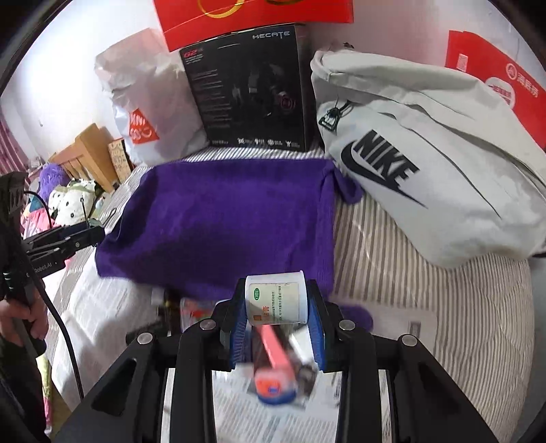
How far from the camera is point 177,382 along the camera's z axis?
44 millimetres

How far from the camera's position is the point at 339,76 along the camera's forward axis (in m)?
0.20

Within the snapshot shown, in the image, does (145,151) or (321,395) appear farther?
(145,151)

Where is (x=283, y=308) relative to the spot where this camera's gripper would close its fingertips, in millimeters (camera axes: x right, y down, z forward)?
(2, 1, -32)

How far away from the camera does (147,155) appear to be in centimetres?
37.8

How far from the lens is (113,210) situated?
1.180ft

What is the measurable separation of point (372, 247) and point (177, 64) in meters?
0.47

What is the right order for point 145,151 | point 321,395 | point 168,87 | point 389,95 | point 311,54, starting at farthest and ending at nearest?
1. point 145,151
2. point 168,87
3. point 311,54
4. point 389,95
5. point 321,395

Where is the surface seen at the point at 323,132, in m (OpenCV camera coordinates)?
(0.073, -0.160, 0.303)

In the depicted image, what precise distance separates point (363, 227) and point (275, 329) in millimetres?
164

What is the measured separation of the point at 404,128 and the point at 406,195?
7.6 cm

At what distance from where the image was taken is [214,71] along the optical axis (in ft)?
0.87

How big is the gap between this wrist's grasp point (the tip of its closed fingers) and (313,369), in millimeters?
107

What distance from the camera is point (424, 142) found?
0.529 feet

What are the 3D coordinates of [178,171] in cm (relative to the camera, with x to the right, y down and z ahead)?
(-18.0, -11.0, 34.0)

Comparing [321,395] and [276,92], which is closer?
[321,395]

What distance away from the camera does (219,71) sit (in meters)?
0.26

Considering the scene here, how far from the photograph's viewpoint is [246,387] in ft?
0.53

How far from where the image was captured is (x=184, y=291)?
0.20 m

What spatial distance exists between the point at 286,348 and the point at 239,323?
130 mm

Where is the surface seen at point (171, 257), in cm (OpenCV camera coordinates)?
(-14.5, 3.5, 25.9)

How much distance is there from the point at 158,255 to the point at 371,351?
0.29 m

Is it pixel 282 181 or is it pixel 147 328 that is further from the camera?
pixel 282 181

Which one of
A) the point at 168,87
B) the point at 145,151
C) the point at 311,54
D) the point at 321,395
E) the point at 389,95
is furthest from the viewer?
the point at 145,151

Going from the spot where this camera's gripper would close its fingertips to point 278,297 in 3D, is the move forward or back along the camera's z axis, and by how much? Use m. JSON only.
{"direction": "back", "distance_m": 0.031}

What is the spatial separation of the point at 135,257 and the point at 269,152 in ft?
0.98

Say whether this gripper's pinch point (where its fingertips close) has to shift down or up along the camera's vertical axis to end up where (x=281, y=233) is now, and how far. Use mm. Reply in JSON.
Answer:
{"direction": "up", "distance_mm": 34}
